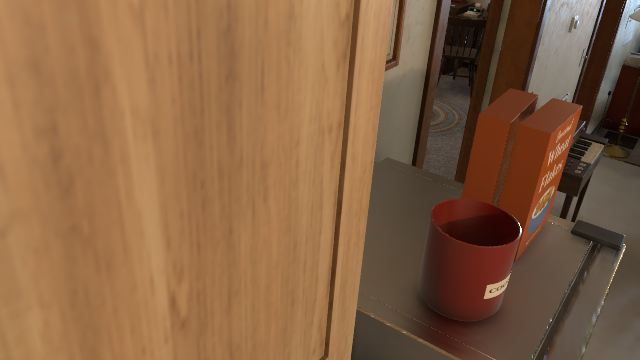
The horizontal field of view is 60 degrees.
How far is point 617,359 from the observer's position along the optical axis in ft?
9.387

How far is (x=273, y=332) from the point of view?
0.664 m

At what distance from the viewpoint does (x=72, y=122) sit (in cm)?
35.0

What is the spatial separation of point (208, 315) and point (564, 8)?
107.34 inches

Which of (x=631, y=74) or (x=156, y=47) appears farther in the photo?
(x=631, y=74)

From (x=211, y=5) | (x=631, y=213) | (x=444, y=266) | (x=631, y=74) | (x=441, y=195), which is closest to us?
(x=211, y=5)

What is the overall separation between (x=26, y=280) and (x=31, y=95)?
12.2 cm

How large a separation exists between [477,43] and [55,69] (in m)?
7.082

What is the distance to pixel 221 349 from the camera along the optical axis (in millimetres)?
582

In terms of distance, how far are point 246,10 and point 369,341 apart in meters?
0.696

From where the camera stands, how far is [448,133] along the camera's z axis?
17.189 ft

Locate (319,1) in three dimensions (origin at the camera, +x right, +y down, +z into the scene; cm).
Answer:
(0.0, -16.7, 52.1)

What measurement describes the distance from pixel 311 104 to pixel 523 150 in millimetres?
587

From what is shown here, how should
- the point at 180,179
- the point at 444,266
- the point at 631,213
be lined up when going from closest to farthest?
the point at 180,179, the point at 444,266, the point at 631,213

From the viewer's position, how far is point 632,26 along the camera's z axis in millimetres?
5134

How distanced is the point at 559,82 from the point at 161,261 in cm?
322.6

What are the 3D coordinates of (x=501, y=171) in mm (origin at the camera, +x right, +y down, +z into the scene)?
(350, -16, 1075)

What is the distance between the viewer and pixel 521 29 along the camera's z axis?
2455 millimetres

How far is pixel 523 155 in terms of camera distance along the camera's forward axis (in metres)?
1.018

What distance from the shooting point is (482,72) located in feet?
9.977

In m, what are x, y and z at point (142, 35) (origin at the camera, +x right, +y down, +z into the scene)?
(-0.118, -0.096, 0.372)

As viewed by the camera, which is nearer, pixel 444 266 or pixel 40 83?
pixel 40 83

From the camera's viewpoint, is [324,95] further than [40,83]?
Yes
